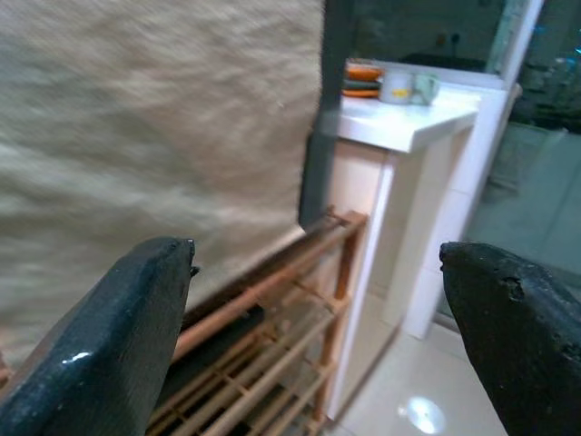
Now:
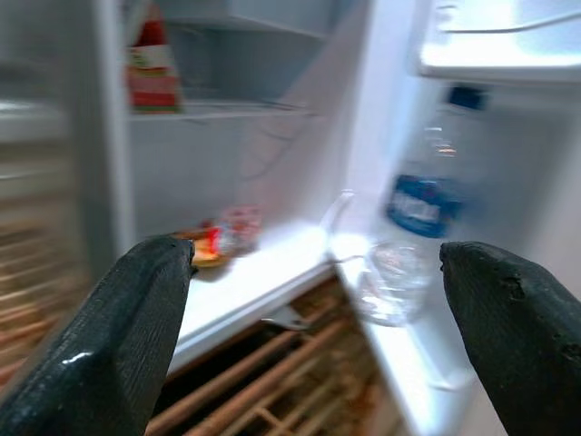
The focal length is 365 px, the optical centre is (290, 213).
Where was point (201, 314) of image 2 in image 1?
hidden
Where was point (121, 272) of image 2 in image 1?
on the gripper
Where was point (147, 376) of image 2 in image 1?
on the gripper
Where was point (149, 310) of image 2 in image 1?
on the gripper
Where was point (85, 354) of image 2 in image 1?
on the gripper
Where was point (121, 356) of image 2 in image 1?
on the gripper
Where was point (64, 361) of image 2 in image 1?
on the gripper
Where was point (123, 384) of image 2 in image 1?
on the gripper
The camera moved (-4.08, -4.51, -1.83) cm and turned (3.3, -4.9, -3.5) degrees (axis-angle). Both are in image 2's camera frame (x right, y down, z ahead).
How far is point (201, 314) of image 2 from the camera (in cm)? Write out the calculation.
Match in image 1: hidden, so can't triangulate
Depth by eye ≈ 39.9 cm
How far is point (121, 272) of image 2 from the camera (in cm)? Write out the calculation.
Match in image 1: it moves with the camera, so can't triangulate
Depth by eye ≈ 7.2 cm
